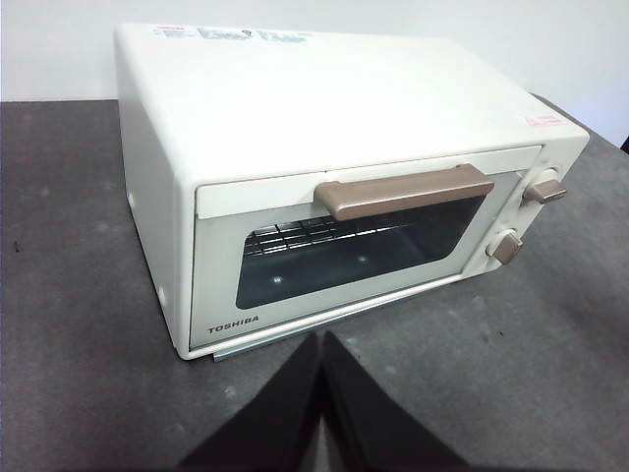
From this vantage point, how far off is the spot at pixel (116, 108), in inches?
around 25.3 in
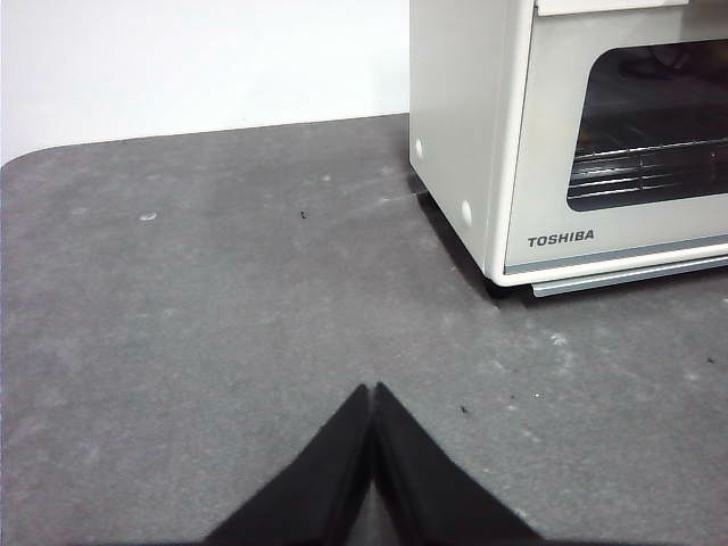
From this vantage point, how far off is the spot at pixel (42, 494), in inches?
around 9.6 in
